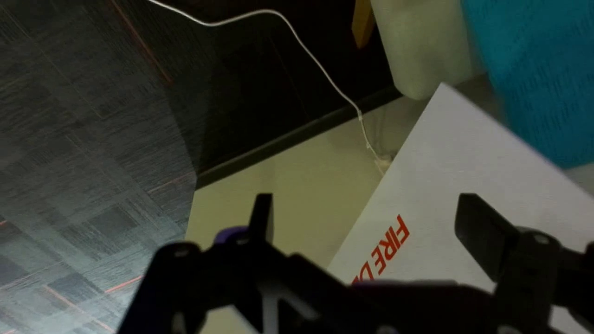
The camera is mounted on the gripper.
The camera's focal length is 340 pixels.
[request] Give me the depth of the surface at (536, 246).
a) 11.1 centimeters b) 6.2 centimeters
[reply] a)
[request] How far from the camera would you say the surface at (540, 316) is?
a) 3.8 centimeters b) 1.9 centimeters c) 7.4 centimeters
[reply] c)
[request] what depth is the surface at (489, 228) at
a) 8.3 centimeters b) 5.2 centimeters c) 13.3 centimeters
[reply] c)
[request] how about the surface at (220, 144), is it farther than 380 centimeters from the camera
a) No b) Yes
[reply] a)
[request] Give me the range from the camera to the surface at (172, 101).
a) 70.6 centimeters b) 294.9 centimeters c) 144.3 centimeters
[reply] c)
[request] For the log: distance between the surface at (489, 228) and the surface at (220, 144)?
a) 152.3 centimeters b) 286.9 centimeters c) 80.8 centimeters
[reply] a)
